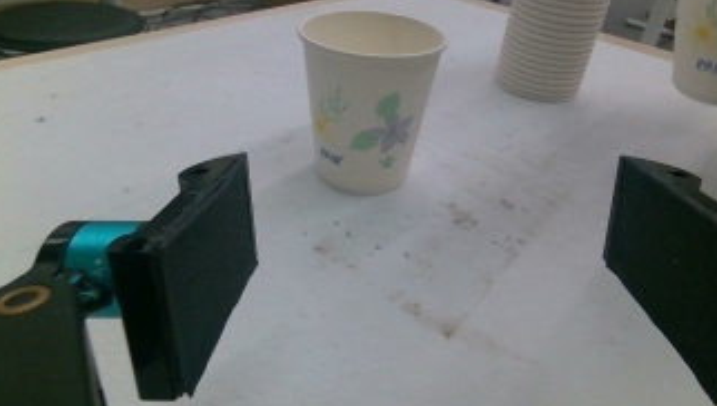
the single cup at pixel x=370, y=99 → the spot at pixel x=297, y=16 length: 13.2 inches
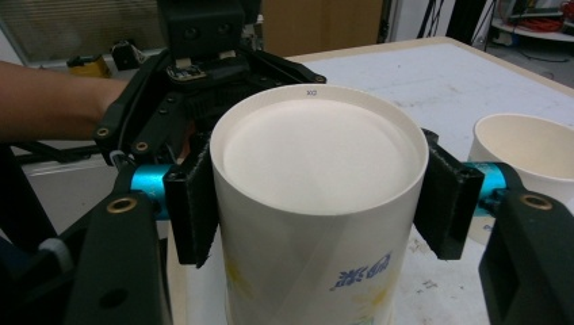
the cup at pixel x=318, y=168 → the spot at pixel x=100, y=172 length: 56.6 inches
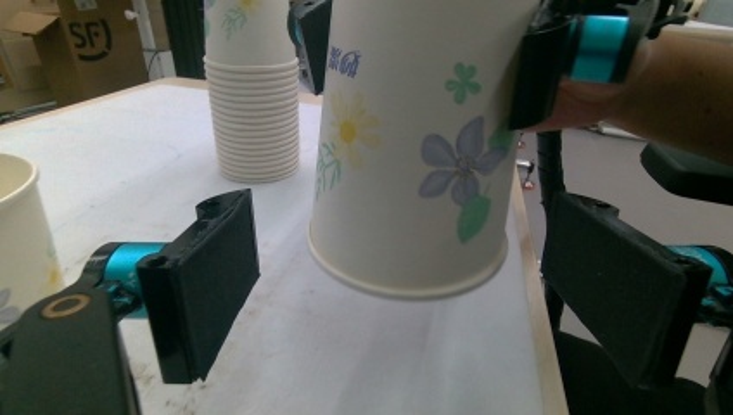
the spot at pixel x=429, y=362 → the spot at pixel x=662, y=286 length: 5.1 inches
